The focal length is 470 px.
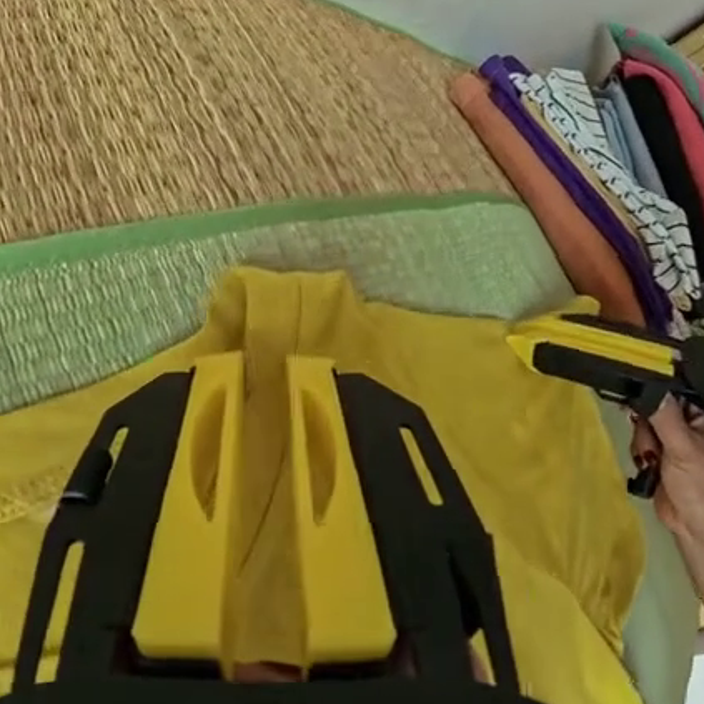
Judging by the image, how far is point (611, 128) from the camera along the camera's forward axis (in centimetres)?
122.3

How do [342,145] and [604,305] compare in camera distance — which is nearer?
[342,145]

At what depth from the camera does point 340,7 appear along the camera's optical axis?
0.68 meters

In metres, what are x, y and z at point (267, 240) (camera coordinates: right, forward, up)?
(-0.064, 0.352, 0.086)

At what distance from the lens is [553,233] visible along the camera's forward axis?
2.717 feet

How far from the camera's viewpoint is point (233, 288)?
300 mm

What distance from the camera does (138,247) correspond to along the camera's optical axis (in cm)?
27.5

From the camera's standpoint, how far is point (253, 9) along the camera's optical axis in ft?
1.61

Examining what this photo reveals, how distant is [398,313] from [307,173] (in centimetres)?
15.5

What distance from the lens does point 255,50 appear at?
0.45 meters

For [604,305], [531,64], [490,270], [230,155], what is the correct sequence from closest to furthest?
[230,155], [490,270], [604,305], [531,64]

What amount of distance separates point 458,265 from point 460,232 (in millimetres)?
65

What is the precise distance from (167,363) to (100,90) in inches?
9.25

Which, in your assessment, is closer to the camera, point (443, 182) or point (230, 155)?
point (230, 155)

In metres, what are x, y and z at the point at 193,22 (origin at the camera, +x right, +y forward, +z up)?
(-0.149, 0.403, 0.348)

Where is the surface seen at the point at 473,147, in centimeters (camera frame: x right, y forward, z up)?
(22.6, 79.4, 36.2)

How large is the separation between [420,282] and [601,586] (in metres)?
0.45

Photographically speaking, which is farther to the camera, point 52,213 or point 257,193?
point 257,193

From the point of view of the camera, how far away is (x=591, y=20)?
3.702 ft

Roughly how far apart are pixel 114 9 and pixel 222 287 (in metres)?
0.32

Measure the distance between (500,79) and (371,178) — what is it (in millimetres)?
461

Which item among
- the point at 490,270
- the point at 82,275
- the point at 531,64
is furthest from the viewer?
the point at 531,64

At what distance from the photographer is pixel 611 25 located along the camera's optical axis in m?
1.15
